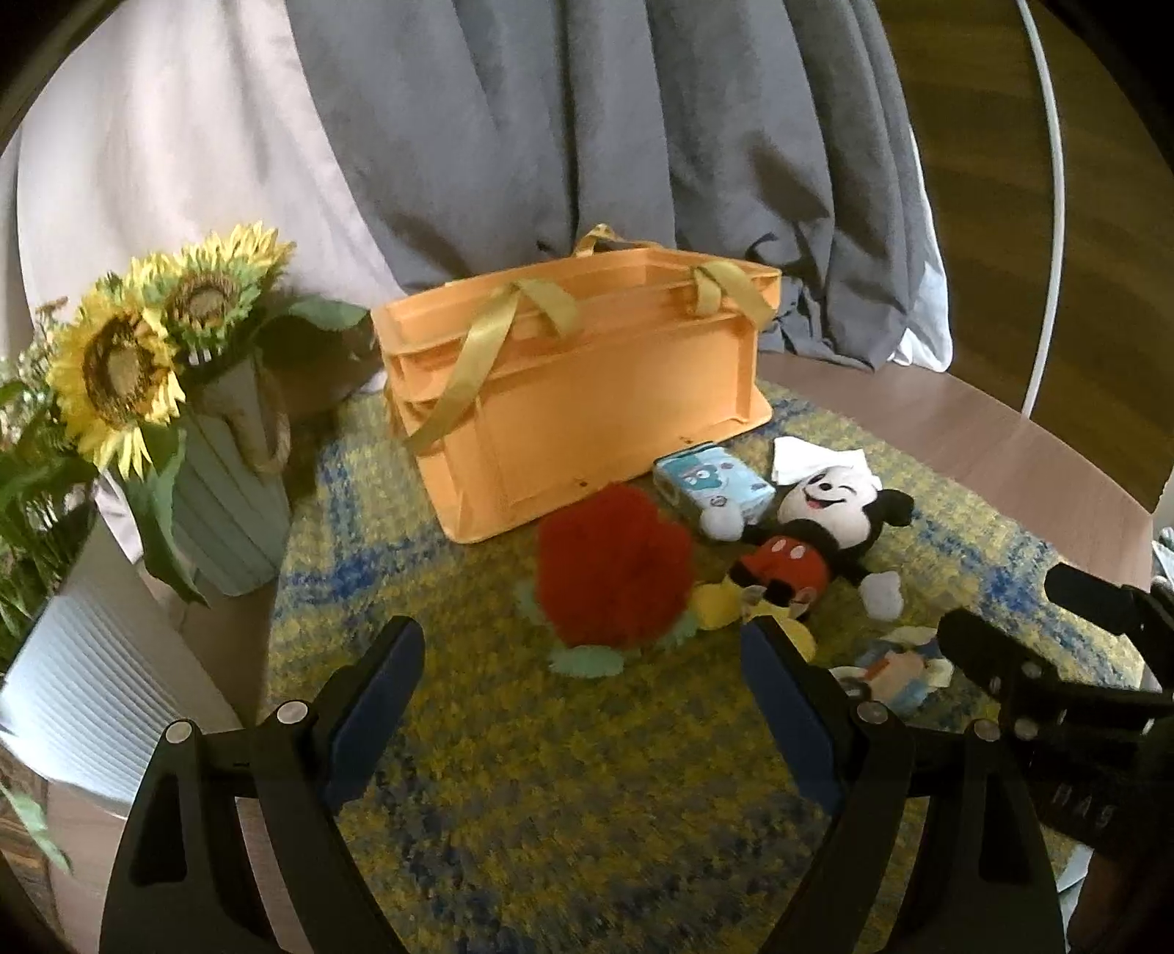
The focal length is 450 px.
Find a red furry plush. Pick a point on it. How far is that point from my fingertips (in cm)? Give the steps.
Where the fingertips would meet: at (580, 616), depth ≈ 13.1 cm
Red furry plush: at (613, 564), depth ≈ 19.0 cm
Forward = object depth − fingertip depth = 19.0 − 13.1 = 5.9 cm
Right of the fingertips ≈ 1.4 cm
Down from the fingertips ≈ -0.7 cm
Straight-line distance = √(forward² + right² + down²) = √(5.9² + 1.4² + (-0.7)²) = 6.1 cm
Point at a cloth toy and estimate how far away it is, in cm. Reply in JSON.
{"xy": [833, 514], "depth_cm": 21.8}
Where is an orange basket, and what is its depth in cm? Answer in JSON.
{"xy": [564, 415], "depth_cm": 28.4}
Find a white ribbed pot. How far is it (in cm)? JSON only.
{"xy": [230, 508], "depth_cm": 24.6}
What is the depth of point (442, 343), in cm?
21.0
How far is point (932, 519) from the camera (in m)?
0.26
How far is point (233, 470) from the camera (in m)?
0.24
